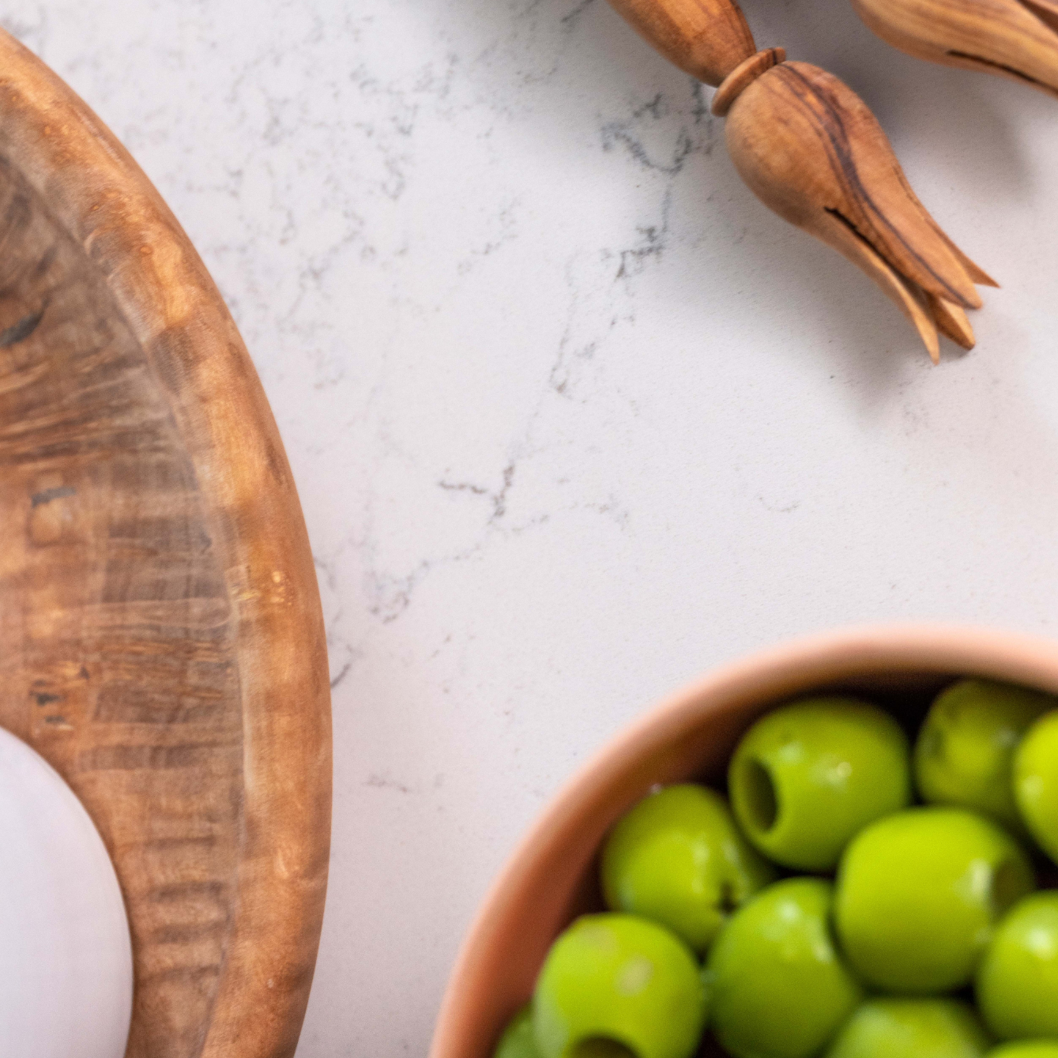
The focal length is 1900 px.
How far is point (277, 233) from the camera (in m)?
0.314
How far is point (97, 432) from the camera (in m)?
0.290
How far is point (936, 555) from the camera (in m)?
0.271
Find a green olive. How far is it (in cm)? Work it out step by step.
Position in the image: (926, 896)
Edges: (853, 969), (1000, 826)
Apparent size = sqrt((1000 - 853)^2 + (969 - 826)^2) = 205 px
Real size ≈ 2.1 cm
Distance from the camera = focal length * real size / apparent size = 1900 * 2.1 / 205 = 19.5 cm
